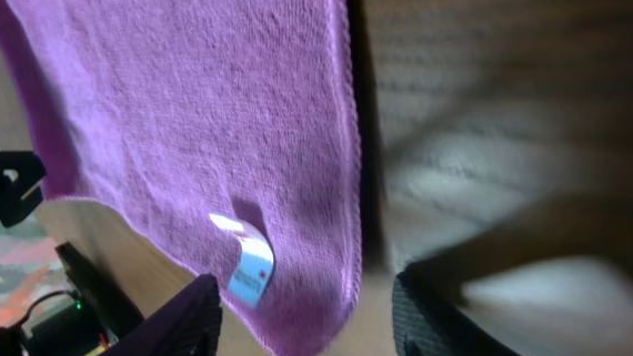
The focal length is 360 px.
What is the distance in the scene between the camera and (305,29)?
0.081m

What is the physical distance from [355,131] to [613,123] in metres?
0.045

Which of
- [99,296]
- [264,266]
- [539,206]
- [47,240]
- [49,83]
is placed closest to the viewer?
[539,206]

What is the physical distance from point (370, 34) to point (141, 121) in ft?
0.411

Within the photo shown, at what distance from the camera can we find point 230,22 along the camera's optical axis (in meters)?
0.096

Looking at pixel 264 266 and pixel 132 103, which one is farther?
pixel 132 103

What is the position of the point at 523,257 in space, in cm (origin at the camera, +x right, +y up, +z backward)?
(4.0, -1.5, -7.1)

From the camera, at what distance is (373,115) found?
80 millimetres

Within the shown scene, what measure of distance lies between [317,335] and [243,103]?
0.238ft

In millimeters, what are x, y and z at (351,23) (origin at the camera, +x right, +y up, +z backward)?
(7, 32, -74)

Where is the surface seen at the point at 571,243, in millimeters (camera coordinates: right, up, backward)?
(44, -11, -64)

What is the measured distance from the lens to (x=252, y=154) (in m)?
0.113

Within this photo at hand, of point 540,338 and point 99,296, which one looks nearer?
point 540,338

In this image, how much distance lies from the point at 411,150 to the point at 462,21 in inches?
1.06

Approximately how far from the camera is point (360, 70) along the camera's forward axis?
0.253ft

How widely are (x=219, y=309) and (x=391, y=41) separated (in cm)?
7.7

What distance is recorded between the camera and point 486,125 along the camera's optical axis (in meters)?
0.065

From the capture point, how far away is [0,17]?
0.737 feet

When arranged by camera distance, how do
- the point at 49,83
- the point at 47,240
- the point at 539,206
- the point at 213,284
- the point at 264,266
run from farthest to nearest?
the point at 47,240, the point at 49,83, the point at 264,266, the point at 213,284, the point at 539,206

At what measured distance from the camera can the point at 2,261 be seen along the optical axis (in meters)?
1.028

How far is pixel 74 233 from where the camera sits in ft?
1.548

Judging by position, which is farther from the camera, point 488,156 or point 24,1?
point 24,1
